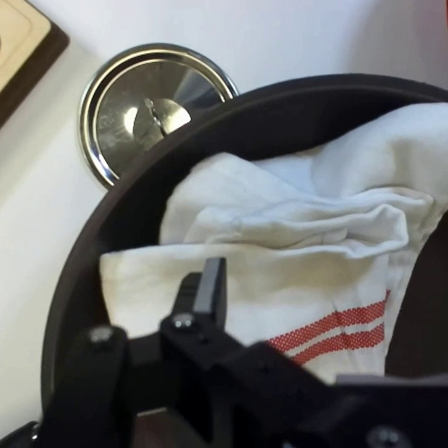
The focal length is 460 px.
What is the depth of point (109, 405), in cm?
8.5
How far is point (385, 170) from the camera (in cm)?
23.1
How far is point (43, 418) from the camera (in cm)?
8.3
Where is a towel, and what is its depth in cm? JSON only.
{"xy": [317, 218], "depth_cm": 22.5}
